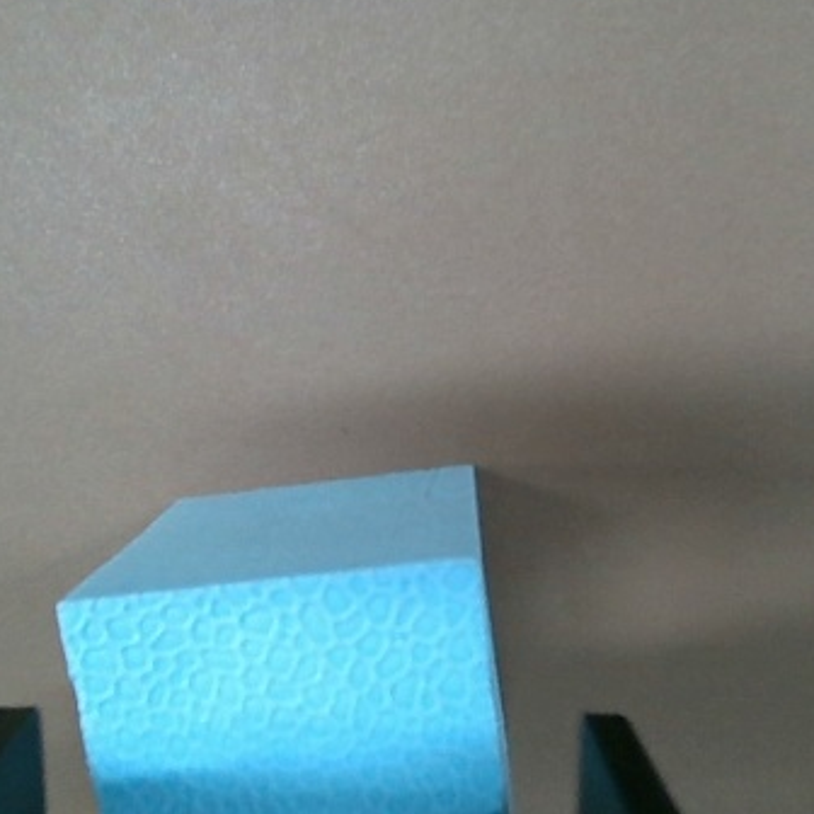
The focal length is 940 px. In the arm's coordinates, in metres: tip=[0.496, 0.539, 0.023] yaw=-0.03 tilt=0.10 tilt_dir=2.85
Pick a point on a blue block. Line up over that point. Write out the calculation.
Blue block: at (282, 655)
Where the gripper would land: (319, 735)
Offset right in the image ~ 0.001 m
Offset up in the image ~ 0.028 m
Image right, in the arm's axes = (cos(yaw), sin(yaw)) = (cos(-0.03), sin(-0.03)) = (1.000, -0.030)
Image up, in the arm's axes = (-sin(yaw), cos(yaw)) = (0.030, 1.000)
Move = offset right * image right + offset up * image up = 0.001 * (1.000, -0.030) + 0.028 * (0.030, 1.000) = (0.002, 0.028) m
Target = tip + move = (0.496, 0.539) + (0.002, 0.028) = (0.498, 0.567) m
Distance to move = sqrt(0.002**2 + 0.028**2) = 0.028 m
Lined up before the move (within 0.02 m)? 0.028 >= 0.02, so no
